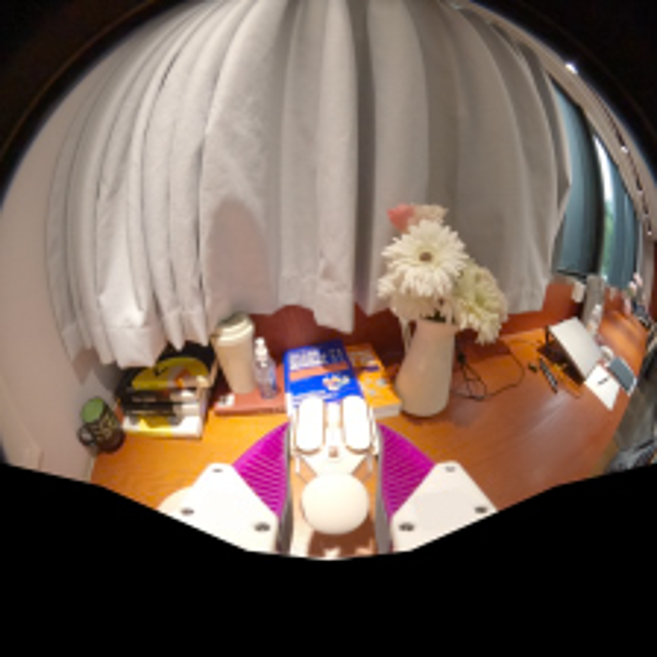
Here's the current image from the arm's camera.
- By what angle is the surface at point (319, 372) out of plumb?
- approx. 84 degrees
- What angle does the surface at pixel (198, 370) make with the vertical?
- approx. 87 degrees
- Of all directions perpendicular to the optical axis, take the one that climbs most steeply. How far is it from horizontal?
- approx. 60 degrees
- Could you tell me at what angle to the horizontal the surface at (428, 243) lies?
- approx. 57 degrees
